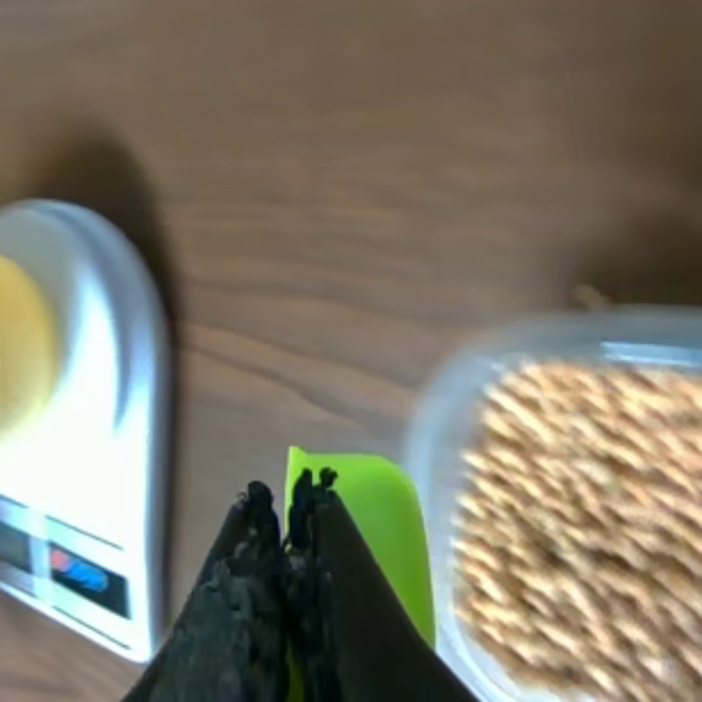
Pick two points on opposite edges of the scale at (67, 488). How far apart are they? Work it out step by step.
Real size: about 22.0 cm
Edge pixels: (64, 622), (68, 203)
Size in the image = sqrt((68 - 64)^2 + (622 - 203)^2) = 419 px
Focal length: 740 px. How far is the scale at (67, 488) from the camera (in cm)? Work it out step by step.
Depth = focal length * real size / size in the image = 740 * 22.0 / 419 = 38.9 cm
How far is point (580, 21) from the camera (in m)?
0.245
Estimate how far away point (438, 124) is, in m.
0.276
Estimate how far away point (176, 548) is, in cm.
36.3
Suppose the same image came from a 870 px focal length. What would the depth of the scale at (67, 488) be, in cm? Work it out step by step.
Depth = focal length * real size / size in the image = 870 * 22.0 / 419 = 45.7 cm
